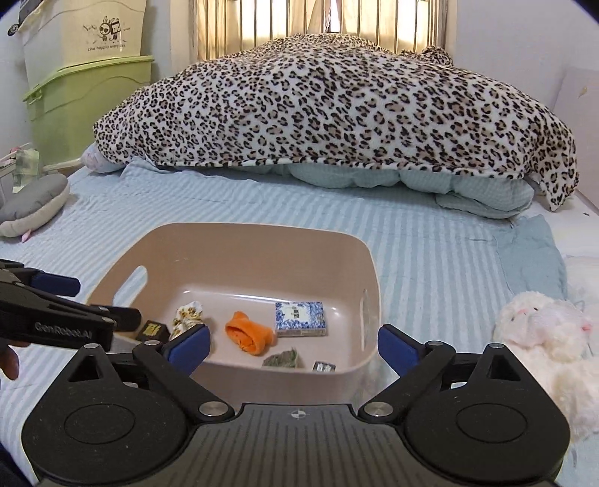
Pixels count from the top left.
[INFO] closest to lens, the spot at pixel (505,331) or the spot at pixel (504,100): The spot at pixel (505,331)
[INFO] estimated depth of the spot at pixel (228,290): 0.41 m
[INFO] sensor-to-leopard-print blanket at (337,105) distance: 0.56 m
